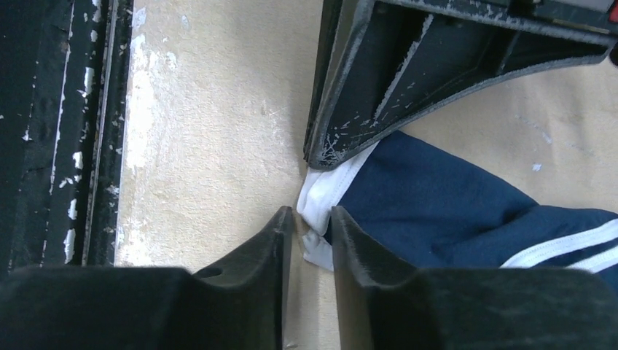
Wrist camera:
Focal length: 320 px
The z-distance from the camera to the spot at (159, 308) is 33 millimeters.
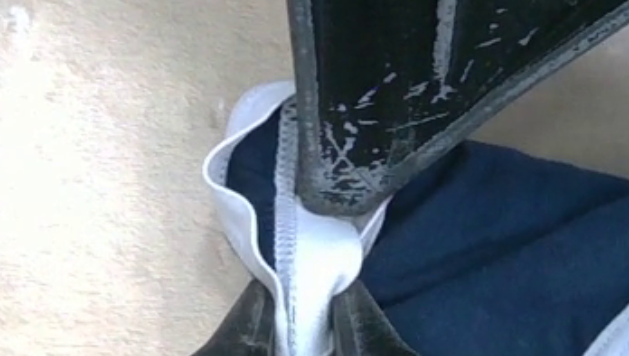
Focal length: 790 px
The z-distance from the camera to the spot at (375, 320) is 117 millimeters.
